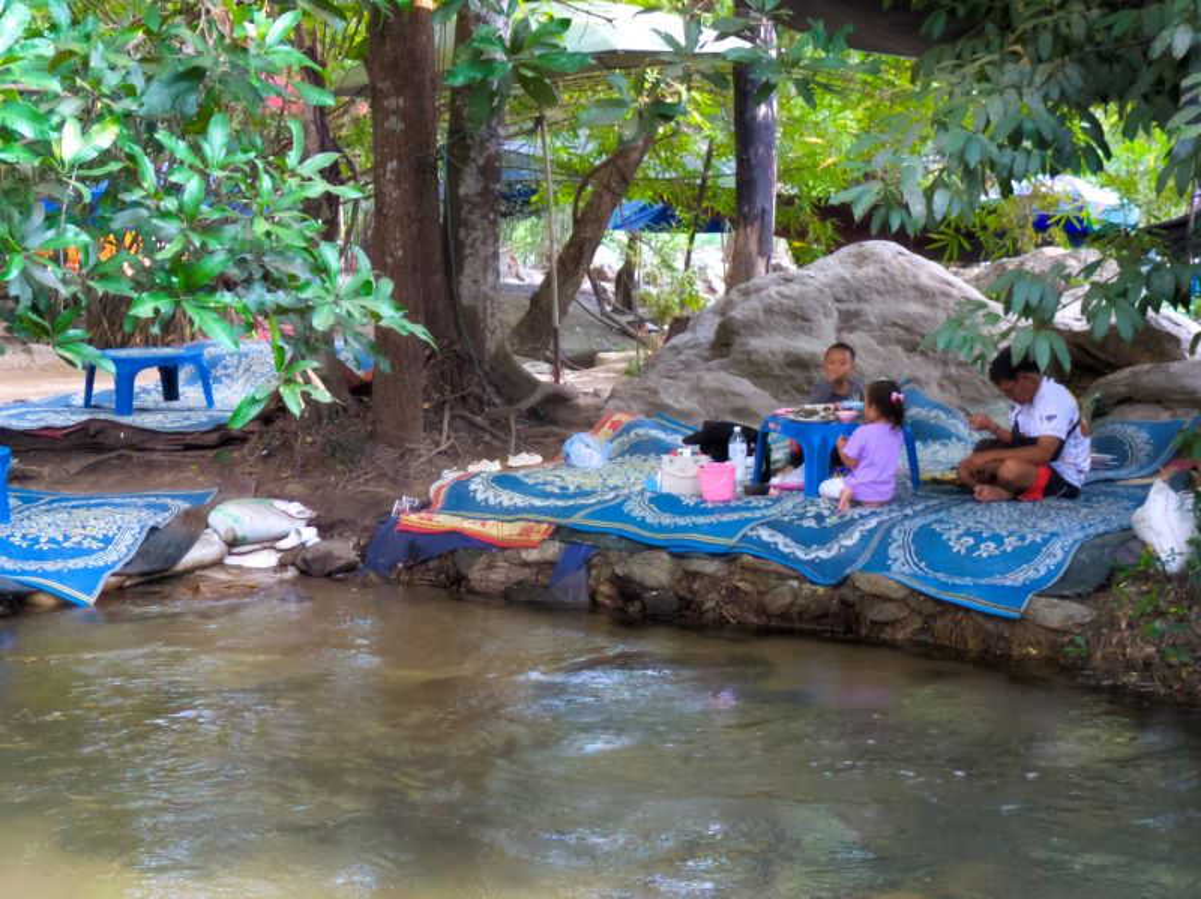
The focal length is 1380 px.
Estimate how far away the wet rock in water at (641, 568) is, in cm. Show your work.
Edges: (614, 568), (675, 572)
Real span ≈ 31.3 cm
Apparent span = √((675 - 614)² + (572 - 568)²) = 61 px
Distance from the camera = focal length · real span / apparent span = 1380 · 31.3 / 61 = 708.1 cm
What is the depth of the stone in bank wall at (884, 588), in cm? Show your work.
Edges: (849, 578), (911, 595)
Real span ≈ 29.1 cm
Apparent span = √((911 - 849)² + (595 - 578)²) = 64 px
Distance from the camera = focal length · real span / apparent span = 1380 · 29.1 / 64 = 627.5 cm
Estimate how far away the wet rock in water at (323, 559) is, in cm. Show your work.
Edges: (294, 565), (357, 551)
Real span ≈ 37.3 cm
Apparent span = √((357 - 294)² + (565 - 551)²) = 65 px
Distance from the camera = focal length · real span / apparent span = 1380 · 37.3 / 65 = 791.9 cm
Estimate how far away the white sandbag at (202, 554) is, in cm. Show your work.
Edges: (213, 530), (175, 574)
Real span ≈ 32.8 cm
Apparent span = √((213 - 175)² + (574 - 530)²) = 58 px
Distance from the camera = focal length · real span / apparent span = 1380 · 32.8 / 58 = 780.4 cm
